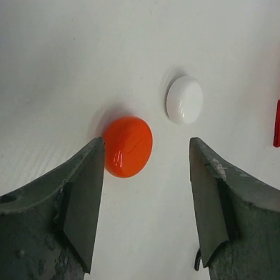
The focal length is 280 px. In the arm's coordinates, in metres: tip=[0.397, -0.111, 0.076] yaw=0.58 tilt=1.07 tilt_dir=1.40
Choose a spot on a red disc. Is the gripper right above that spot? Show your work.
Red disc: pixel (129, 146)
Where the gripper would land: (71, 125)
Gap right in the picture ≈ 0.035 m
Gap up in the picture ≈ -0.020 m
Picture right, in the arm's axes = (cos(yaw), sin(yaw)) = (cos(0.58), sin(0.58)) = (0.836, 0.548)
Picture up, in the arm's axes = (-sin(yaw), cos(yaw)) = (-0.548, 0.836)
Move = gap right × picture right + gap up × picture up = 0.035 × (0.836, 0.548) + (-0.020) × (-0.548, 0.836) = (0.040, 0.002) m
New position = tip + move = (0.397, -0.111) + (0.040, 0.002) = (0.437, -0.109) m
Length of the move = √(0.040² + 0.002²) = 0.040 m
Lined up (within 0.02 m)? 0.040 ≥ 0.02, so no
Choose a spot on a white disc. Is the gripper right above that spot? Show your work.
White disc: pixel (184, 100)
Where the gripper would land: (71, 125)
Gap right in the picture ≈ 0.112 m
Gap up in the picture ≈ 0.004 m
Picture right, in the arm's axes = (cos(yaw), sin(yaw)) = (cos(0.58), sin(0.58)) = (0.836, 0.548)
Picture up, in the arm's axes = (-sin(yaw), cos(yaw)) = (-0.548, 0.836)
Move = gap right × picture right + gap up × picture up = 0.112 × (0.836, 0.548) + 0.004 × (-0.548, 0.836) = (0.091, 0.065) m
New position = tip + move = (0.397, -0.111) + (0.091, 0.065) = (0.488, -0.046) m
Length of the move = √(0.091² + 0.065²) = 0.112 m
Lined up (within 0.02 m)? 0.112 ≥ 0.02, so no
